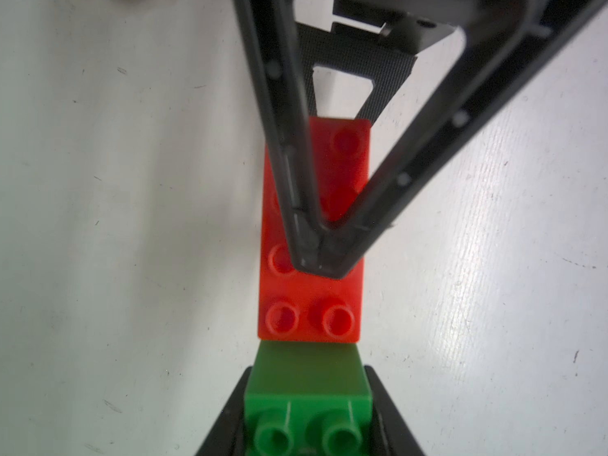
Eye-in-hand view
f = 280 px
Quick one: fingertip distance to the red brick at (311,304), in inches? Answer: Around 1 inch, I'd say.
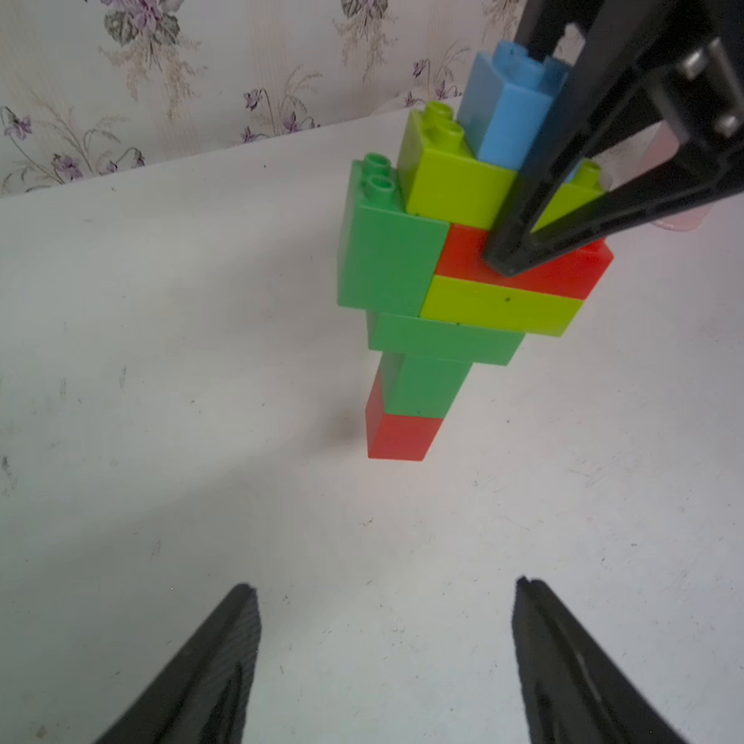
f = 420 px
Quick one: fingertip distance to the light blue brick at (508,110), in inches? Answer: Around 4 inches, I'd say.
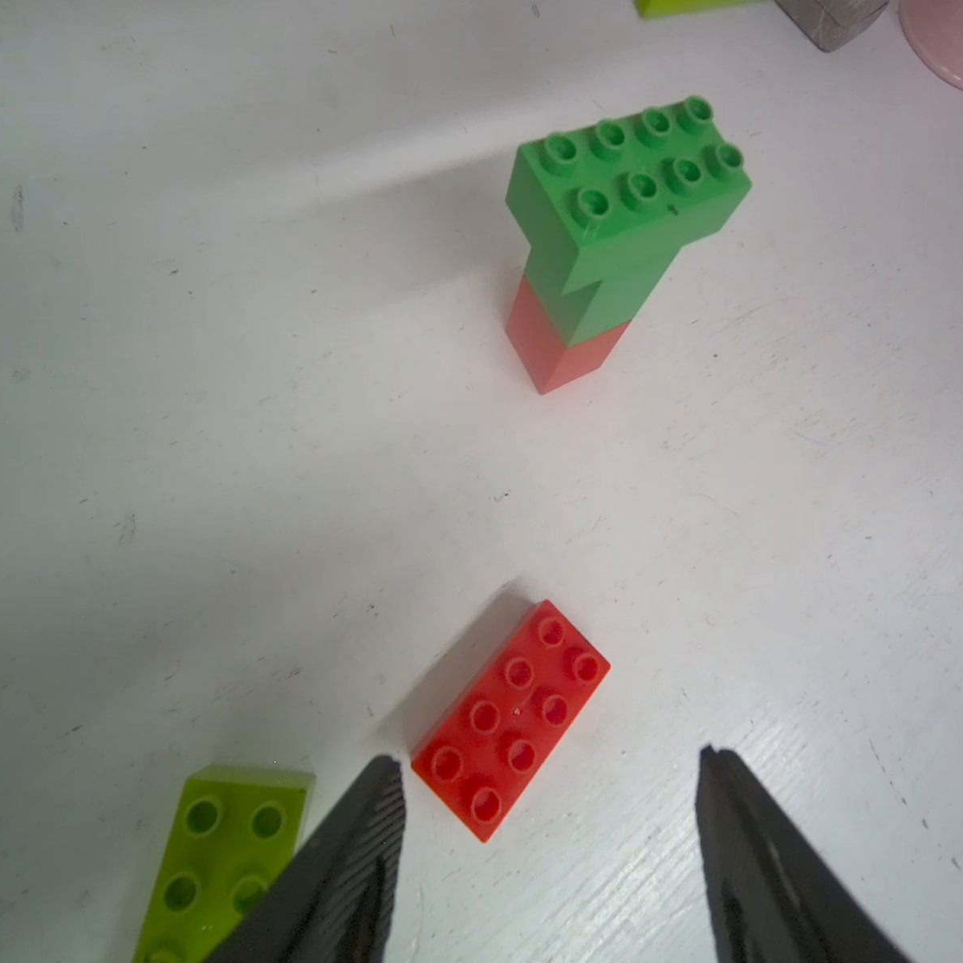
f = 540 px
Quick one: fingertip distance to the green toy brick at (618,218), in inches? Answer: Around 5 inches, I'd say.
